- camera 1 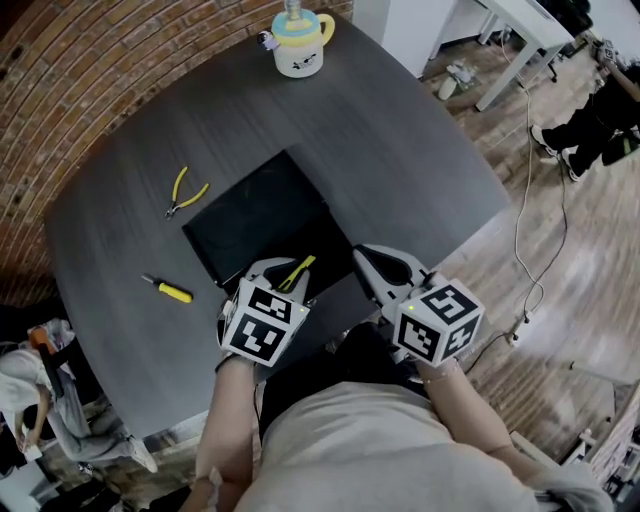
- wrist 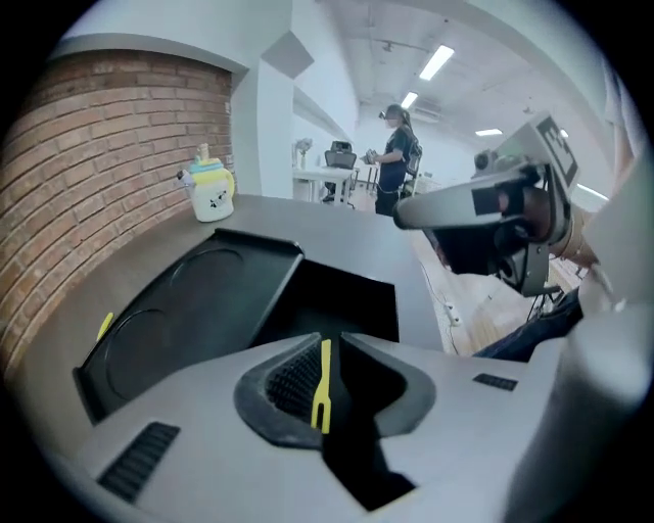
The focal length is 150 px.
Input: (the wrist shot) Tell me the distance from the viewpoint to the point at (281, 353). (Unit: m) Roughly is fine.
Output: 0.07
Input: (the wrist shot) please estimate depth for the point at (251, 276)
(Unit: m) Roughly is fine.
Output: 0.15
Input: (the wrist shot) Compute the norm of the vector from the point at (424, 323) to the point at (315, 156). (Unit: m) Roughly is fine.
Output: 2.49
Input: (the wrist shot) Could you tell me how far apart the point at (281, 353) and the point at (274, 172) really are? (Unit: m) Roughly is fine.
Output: 1.08
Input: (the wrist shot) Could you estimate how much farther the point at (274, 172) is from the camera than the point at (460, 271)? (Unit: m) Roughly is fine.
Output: 0.78
